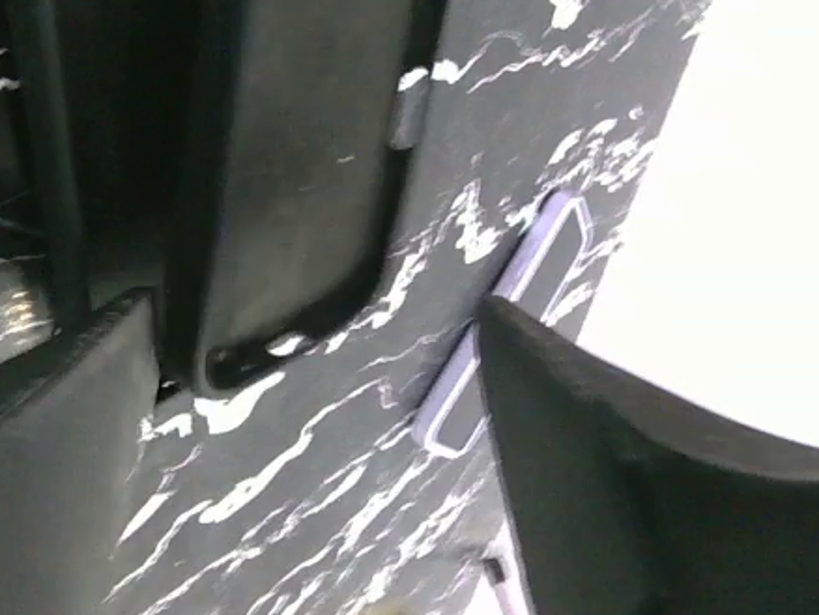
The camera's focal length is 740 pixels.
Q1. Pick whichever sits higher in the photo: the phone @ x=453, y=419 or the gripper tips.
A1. the gripper tips

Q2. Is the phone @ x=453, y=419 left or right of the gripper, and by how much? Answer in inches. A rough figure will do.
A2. right by 3

